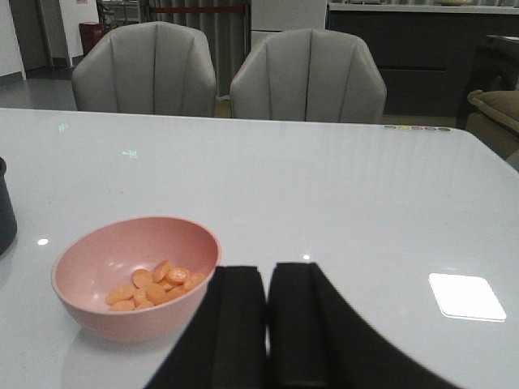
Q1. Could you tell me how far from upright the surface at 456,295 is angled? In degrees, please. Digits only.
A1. 90

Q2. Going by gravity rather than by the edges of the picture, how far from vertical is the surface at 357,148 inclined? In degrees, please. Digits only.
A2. 90

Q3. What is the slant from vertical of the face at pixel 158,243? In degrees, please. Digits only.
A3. 25

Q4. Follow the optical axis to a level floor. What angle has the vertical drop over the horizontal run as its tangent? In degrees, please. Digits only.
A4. 27

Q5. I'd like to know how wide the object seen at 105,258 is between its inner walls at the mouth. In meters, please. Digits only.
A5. 0.126

